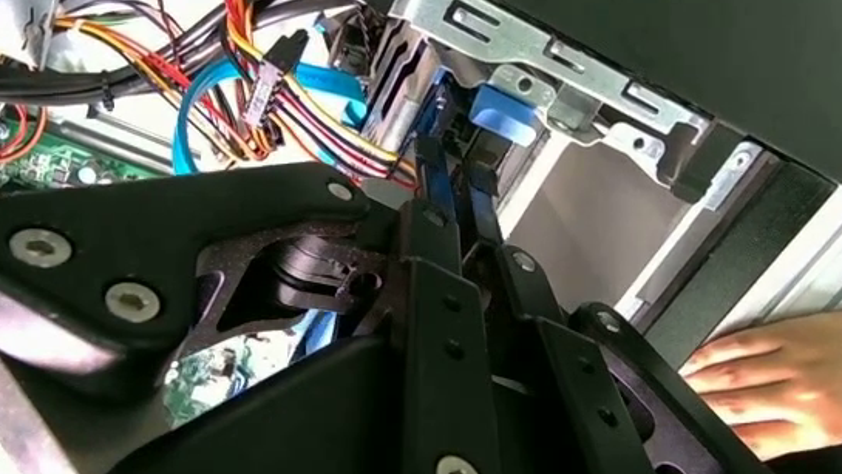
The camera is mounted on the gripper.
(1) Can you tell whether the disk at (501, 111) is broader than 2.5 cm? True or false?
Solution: false
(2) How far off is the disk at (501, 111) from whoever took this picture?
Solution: ~6.0 in
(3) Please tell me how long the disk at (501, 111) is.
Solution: ~0.7 in
